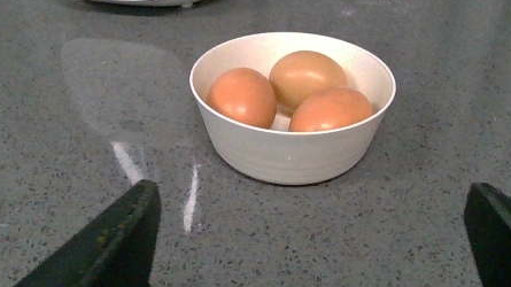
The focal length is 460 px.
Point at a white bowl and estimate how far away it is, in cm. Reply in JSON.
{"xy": [275, 155], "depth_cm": 22.8}
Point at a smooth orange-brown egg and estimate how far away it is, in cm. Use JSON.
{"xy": [303, 74], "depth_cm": 28.1}
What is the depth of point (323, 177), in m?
0.24
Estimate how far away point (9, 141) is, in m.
0.28
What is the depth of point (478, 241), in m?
0.09
